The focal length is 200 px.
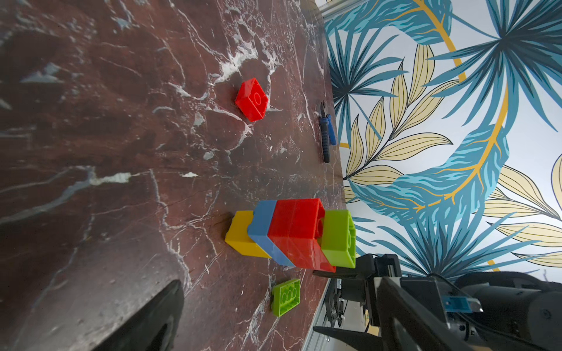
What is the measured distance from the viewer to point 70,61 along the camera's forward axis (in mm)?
109

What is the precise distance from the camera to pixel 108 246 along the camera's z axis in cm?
11.6

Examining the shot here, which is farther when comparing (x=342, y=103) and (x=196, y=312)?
(x=342, y=103)

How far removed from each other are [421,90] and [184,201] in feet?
2.484

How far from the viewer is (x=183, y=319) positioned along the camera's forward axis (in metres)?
0.152

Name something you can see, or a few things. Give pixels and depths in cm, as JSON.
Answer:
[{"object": "part-built carrot", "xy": [289, 234], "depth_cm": 14.8}]

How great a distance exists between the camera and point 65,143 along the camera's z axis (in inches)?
4.10

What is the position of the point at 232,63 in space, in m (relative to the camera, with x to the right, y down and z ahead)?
(-0.057, -0.123, 0.232)

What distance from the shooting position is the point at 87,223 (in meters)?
0.109

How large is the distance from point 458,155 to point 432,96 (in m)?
0.190

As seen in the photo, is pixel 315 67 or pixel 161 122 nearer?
pixel 161 122

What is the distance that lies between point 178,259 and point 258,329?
143 mm

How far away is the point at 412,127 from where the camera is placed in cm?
65.5

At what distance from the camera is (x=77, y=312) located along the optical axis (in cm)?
10.3

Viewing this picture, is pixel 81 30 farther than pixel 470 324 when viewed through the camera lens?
No

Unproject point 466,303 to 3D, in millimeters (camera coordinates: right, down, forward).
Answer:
(186, 121, 196)

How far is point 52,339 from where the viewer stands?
0.094 meters

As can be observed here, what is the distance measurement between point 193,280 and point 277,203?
0.092 metres
